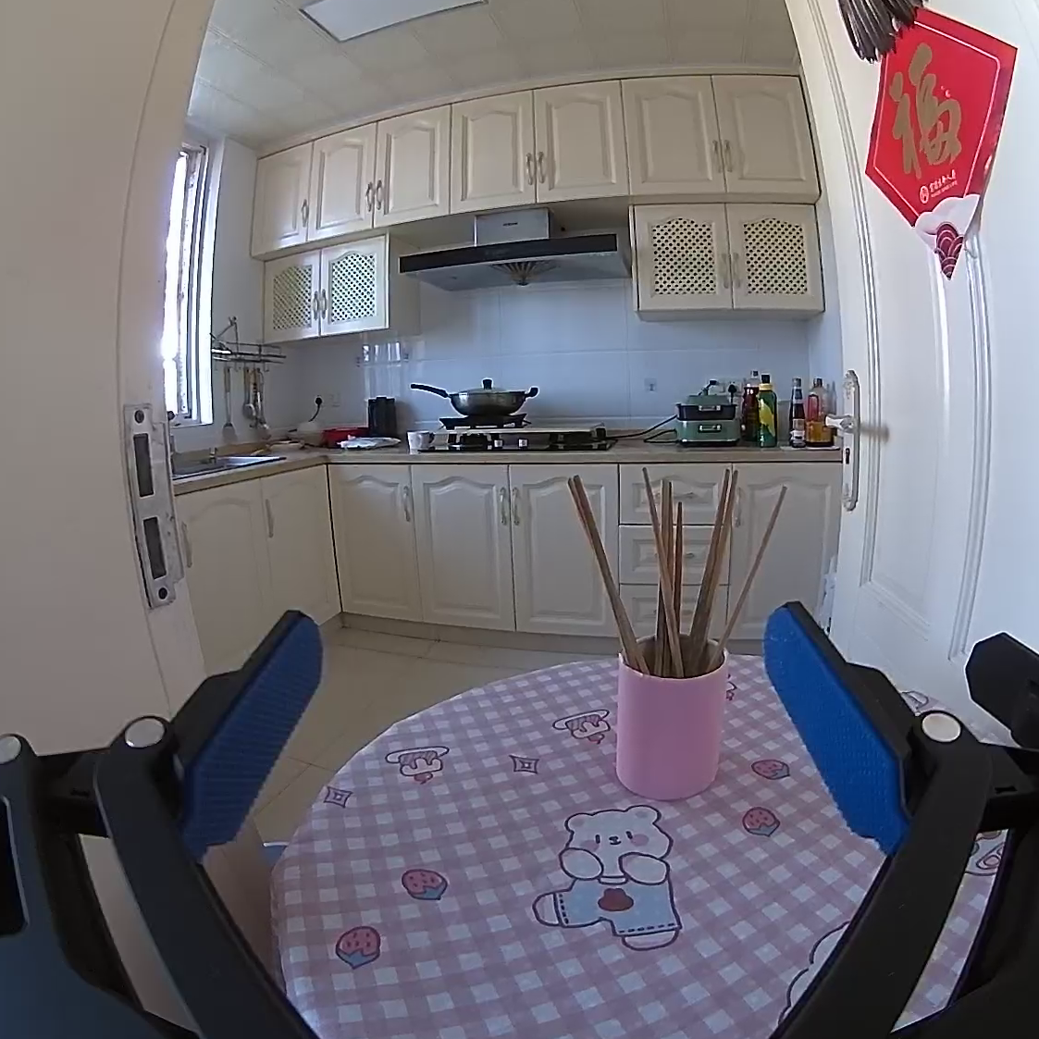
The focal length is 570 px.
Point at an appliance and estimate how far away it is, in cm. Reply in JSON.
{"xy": [711, 413], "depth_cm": 202.6}
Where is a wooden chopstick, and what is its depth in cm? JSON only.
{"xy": [634, 663], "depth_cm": 38.9}
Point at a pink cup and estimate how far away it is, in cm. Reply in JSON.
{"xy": [670, 722], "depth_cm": 35.2}
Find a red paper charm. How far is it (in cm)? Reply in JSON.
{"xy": [943, 79], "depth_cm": 46.4}
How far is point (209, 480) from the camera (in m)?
1.598
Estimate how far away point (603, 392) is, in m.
2.509
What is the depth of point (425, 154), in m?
2.193
